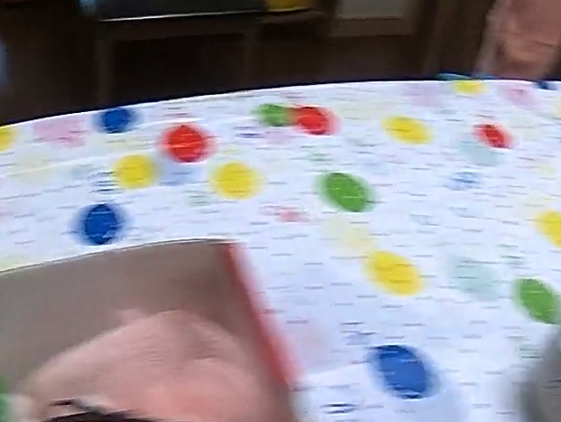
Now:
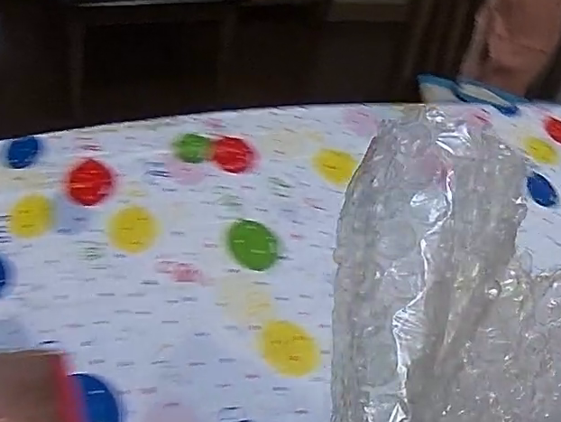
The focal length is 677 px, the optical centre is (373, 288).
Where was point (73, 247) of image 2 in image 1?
[180, 196]
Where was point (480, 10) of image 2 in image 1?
[492, 10]
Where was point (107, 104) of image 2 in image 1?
hidden
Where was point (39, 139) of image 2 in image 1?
[129, 109]
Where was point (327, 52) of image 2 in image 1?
[336, 66]
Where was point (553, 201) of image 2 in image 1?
out of view
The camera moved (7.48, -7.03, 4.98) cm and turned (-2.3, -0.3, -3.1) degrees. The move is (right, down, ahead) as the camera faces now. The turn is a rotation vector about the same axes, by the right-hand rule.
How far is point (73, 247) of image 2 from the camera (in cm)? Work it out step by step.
Match in image 1: (180, 196)
Lens distortion: too large to triangulate
Estimated depth: about 45.4 cm
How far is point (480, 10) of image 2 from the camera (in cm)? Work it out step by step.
Match in image 1: (492, 10)
Lens distortion: too large to triangulate
Estimated depth: about 112.7 cm
